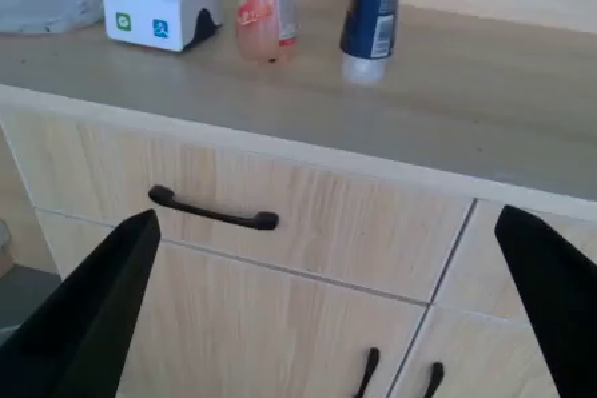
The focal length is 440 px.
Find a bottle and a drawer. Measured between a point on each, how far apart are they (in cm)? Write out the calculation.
Bottle: pixel (367, 42), depth ≈ 43.7 cm
Drawer: pixel (363, 234), depth ≈ 41.1 cm
Difference across the image ≈ 19.2 cm
Depth difference = 43.7 − 41.1 = 2.6 cm
Distance = √(difference across the image² + depth difference²) = √(19.2² + 2.6²) = 19.4 cm
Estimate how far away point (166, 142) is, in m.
0.393
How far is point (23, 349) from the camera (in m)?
0.073
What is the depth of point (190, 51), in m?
0.495
